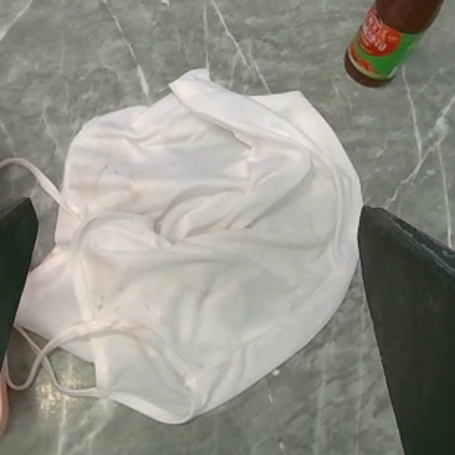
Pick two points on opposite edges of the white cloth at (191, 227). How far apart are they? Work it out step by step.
True span ≈ 28.5 cm
Opposite edges: (175, 422), (205, 70)
Span in the image = sqrt((205 - 175)^2 + (422 - 70)^2) = 353 px
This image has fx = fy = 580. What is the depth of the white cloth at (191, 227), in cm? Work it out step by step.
Depth = focal length * true span / span in the image = 580 * 28.5 / 353 = 46.8 cm
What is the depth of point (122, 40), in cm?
53.6
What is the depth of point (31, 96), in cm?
49.4
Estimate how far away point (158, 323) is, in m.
0.40
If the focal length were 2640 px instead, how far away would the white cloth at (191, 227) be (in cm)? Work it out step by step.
Depth = focal length * true span / span in the image = 2640 * 28.5 / 353 = 213.1 cm
